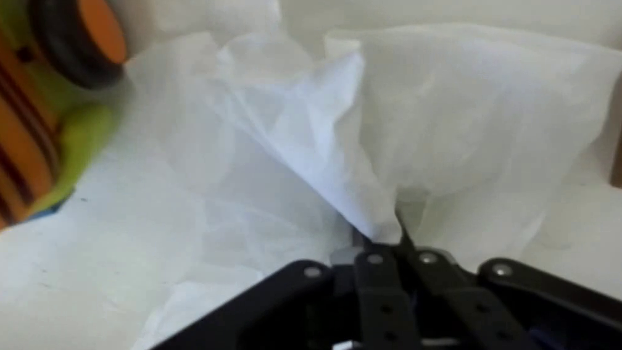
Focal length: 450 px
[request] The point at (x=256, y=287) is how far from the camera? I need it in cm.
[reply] It's roughly 11.3 cm from the lens.
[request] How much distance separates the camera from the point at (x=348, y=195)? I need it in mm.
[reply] The depth is 144 mm.
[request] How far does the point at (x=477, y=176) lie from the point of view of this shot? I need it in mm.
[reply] Estimated at 162 mm.
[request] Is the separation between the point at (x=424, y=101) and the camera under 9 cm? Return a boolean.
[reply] False
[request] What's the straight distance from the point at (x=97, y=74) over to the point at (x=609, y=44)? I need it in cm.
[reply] About 14.8 cm.
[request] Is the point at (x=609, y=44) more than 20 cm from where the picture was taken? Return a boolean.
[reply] False
